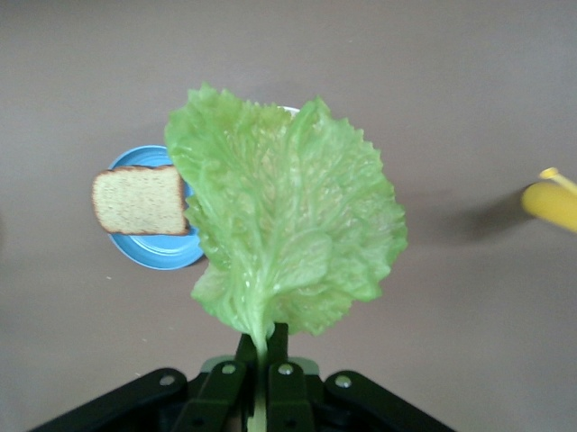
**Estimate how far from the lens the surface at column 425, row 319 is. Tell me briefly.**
Around 54.0 cm.

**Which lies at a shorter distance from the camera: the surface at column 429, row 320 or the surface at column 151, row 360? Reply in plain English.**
The surface at column 429, row 320, by the look of it.

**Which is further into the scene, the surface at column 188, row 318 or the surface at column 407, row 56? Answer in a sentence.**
That's the surface at column 188, row 318.

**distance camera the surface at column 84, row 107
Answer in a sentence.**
The camera is 55.5 cm from the surface at column 84, row 107.

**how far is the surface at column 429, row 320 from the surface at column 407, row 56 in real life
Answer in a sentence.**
My estimate is 39.0 cm.

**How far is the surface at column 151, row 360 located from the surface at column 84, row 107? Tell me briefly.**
Straight line: 45.3 cm.

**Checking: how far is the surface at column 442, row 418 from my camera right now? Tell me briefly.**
57.1 cm or so.

